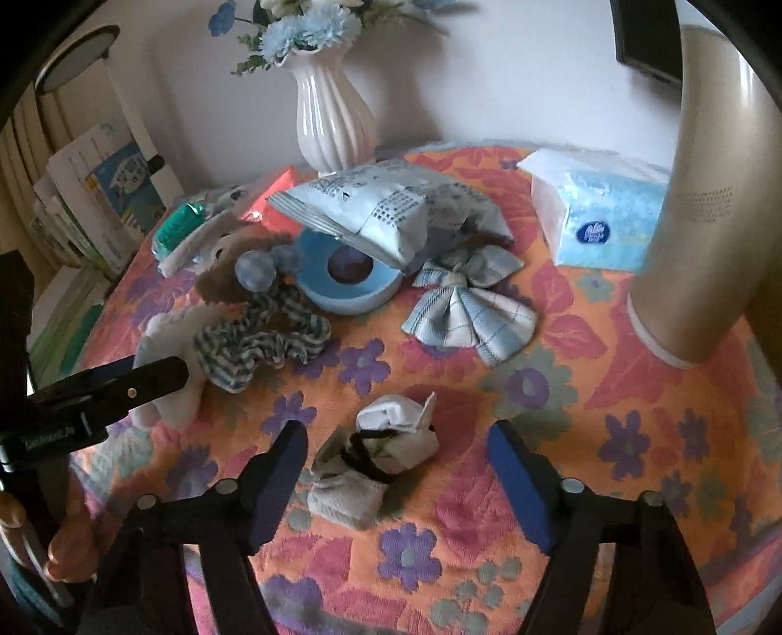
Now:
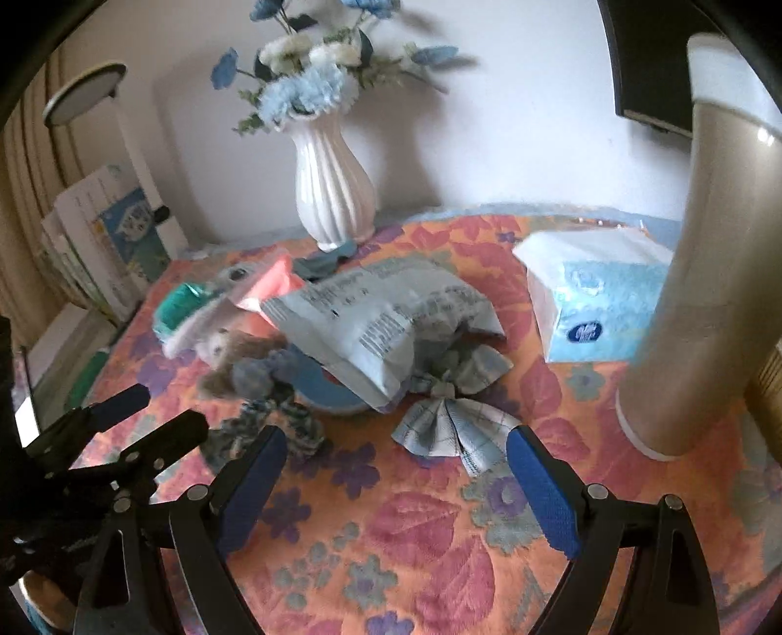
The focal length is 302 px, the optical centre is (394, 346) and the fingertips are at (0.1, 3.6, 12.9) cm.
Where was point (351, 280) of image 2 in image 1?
[360, 172]
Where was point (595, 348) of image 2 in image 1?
[603, 252]
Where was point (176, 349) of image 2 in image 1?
[175, 263]
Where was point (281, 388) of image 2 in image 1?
[285, 287]
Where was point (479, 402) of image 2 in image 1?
[492, 292]
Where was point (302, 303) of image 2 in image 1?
[311, 192]
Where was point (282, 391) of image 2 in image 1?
[285, 290]
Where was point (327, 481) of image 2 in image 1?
[333, 379]
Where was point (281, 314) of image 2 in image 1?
[289, 203]
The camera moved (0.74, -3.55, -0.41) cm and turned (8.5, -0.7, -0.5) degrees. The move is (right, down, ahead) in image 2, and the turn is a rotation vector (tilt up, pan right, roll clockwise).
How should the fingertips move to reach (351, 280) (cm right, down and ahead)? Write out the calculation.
Match in image 1: (360, 172)
Lens distortion: too large to triangulate
Estimated depth ≈ 15.4 cm
Right of the camera = (x - centre x) × depth / focal length = (351 - 394) × 15.4 / 302 = -2.2 cm
Down from the camera = (y - centre y) × depth / focal length = (280 - 346) × 15.4 / 302 = -3.4 cm
From the fingertips = (right, down, depth) - fingertips = (-2.2, -3.4, 15.4) - (0.1, 3.6, 12.9) = (-2.3, -7.0, 2.5) cm
Is that point where the fingertips would close? no
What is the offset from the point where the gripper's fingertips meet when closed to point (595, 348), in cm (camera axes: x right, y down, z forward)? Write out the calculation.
Match in image 1: (603, 252)
Lens distortion: too large to triangulate
Estimated depth ≈ 15.4 cm
Right of the camera ≈ 12.2 cm
Down from the camera ≈ 0.1 cm
From the fingertips = (right, down, depth) - fingertips = (12.2, 0.1, 15.4) - (0.1, 3.6, 12.9) = (12.1, -3.5, 2.5) cm
Is that point where the fingertips would close? no
